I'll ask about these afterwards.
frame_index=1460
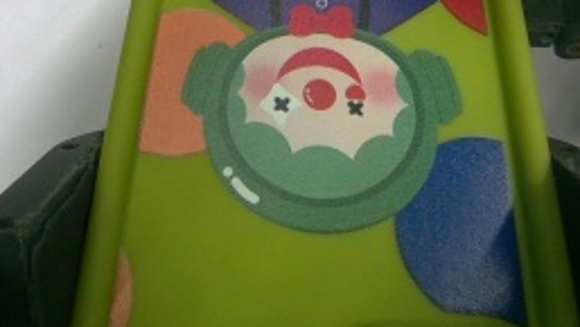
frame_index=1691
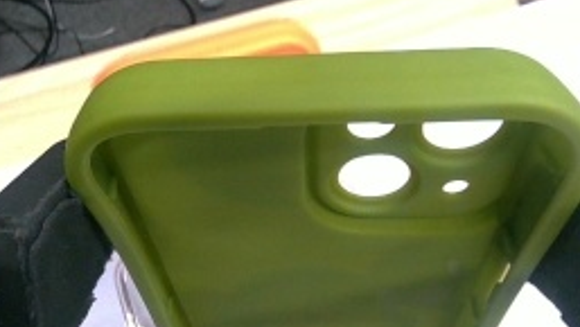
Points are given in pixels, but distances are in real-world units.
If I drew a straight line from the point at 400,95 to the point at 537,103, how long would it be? 1.7 centimetres
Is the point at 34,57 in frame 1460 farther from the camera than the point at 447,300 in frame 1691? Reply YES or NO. YES
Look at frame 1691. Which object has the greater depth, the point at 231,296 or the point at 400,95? the point at 231,296
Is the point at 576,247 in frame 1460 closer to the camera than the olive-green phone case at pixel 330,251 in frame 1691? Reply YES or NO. YES
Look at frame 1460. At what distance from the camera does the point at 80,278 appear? 6.8 centimetres
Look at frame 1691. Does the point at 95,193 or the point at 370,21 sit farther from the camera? the point at 370,21
